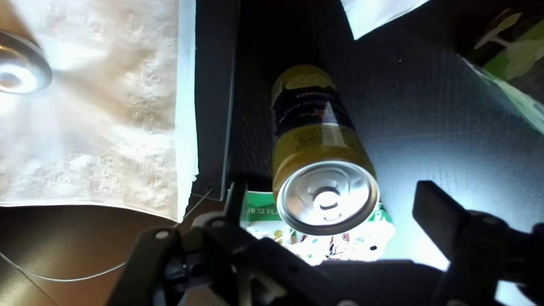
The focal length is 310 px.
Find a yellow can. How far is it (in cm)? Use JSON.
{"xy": [325, 190], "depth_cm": 16.0}
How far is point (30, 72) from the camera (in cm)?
16.8
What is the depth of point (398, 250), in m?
0.411
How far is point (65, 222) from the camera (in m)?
0.370
